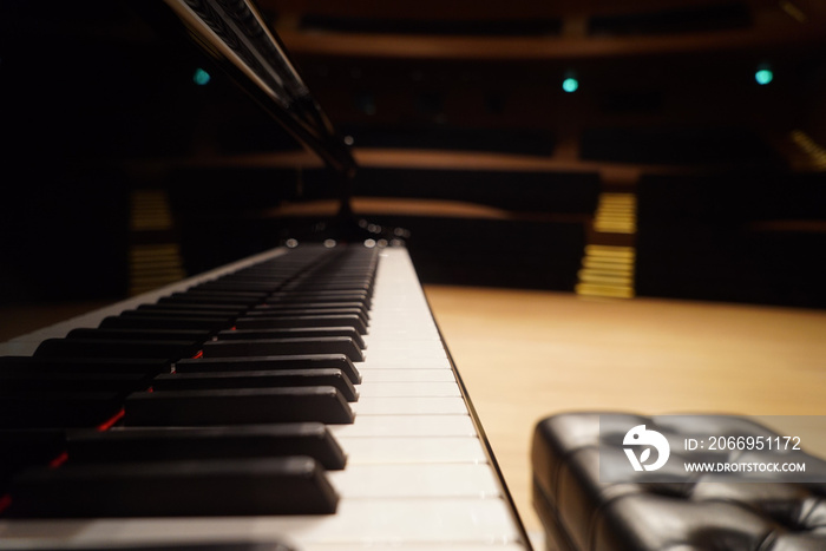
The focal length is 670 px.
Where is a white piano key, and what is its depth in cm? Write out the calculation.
Pixel: (414, 481)
Edge pixels: (330, 481), (496, 481)
Span in pixels = 496 − 330 = 166 px
True span ≈ 5.1 cm
Depth = focal length × true span ÷ span in pixels = 670 × 5.1 ÷ 166 = 20.6 cm
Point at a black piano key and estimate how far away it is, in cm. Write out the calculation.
Pixel: (175, 490)
Edge pixels: (12, 492), (330, 487)
Span in pixels = √((330 − 12)² + (492 − 487)²) = 318 px
True span ≈ 8.9 cm
Depth = focal length × true span ÷ span in pixels = 670 × 8.9 ÷ 318 = 18.8 cm
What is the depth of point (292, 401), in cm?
24.5
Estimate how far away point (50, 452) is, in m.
0.21
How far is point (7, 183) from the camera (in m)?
0.23
